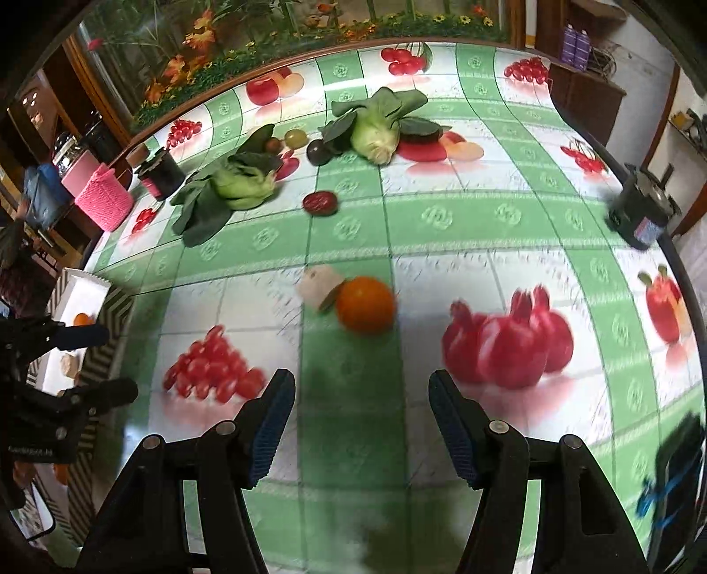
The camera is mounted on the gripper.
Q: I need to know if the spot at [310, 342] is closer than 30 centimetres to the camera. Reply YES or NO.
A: YES
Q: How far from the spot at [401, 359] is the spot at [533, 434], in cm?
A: 9.0
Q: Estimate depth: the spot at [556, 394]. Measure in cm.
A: 12.2
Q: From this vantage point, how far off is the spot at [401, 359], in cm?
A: 14.9
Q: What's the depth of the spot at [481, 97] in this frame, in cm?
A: 27.2
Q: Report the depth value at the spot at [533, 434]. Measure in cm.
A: 11.6
